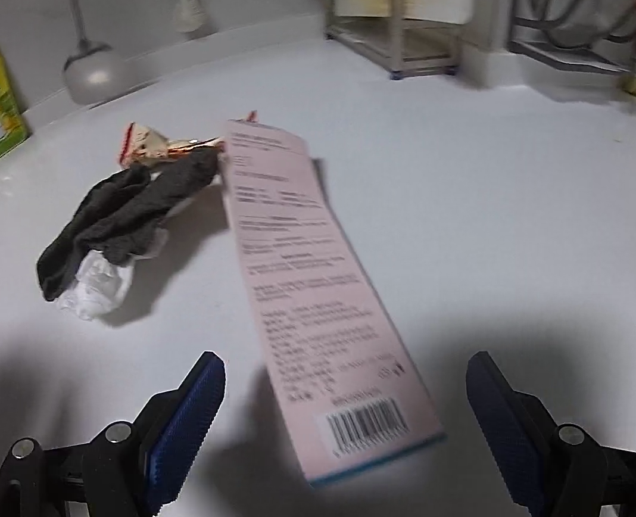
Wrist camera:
how much behind the spot at pixel <55, 423> is the spot at pixel <611, 130>
[mm] Digits only.
Answer: 138
how much behind the spot at pixel <90, 249> is the white counter at <523, 222>
[mm] Digits only.
Answer: 36
how much behind the pink carton at <325, 292> is the spot at pixel <482, 13>
[mm] Digits only.
Answer: 115
Estimate the real-world distance between the pink carton at <325, 292> and the white counter at <523, 222>. [mm] Digits only.
Answer: 121
What's the camera depth reading for the spot at pixel <164, 119>? [mm] Digits only.
Answer: 330
